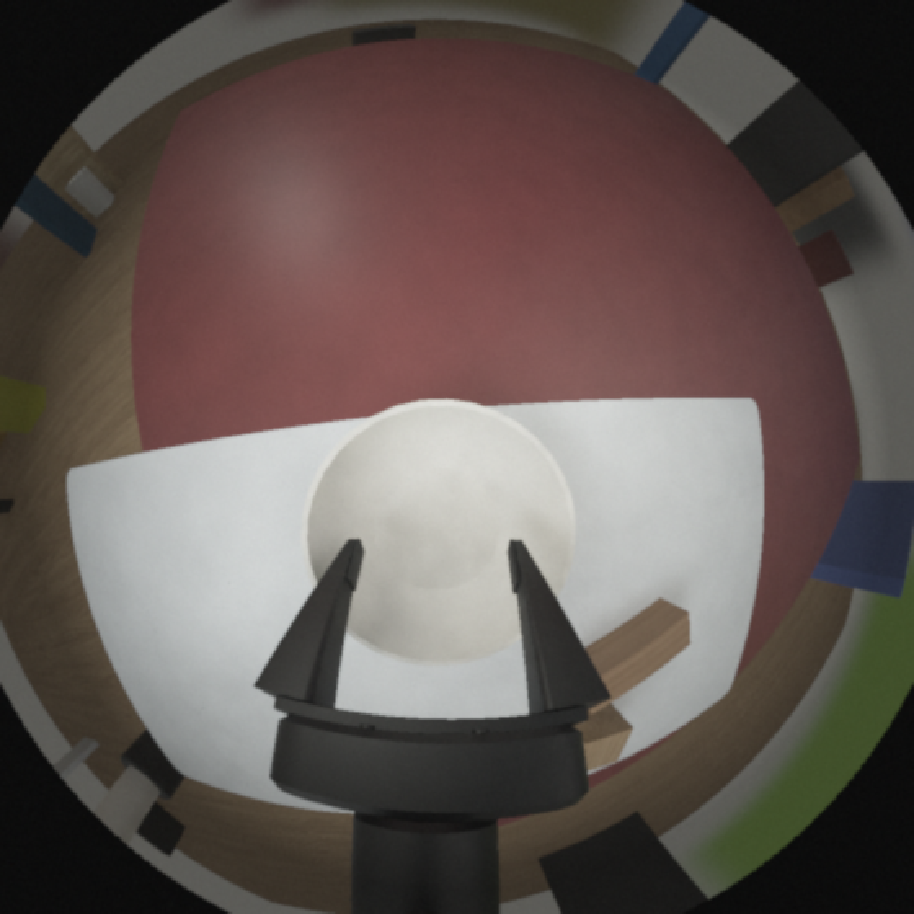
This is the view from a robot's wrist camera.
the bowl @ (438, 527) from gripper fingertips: 0.027 m
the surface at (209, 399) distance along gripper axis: 0.060 m
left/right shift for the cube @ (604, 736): 0.115 m to the right
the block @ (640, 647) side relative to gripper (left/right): right
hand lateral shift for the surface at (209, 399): 0.150 m to the left
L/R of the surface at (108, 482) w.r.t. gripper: left
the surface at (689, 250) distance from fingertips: 0.373 m
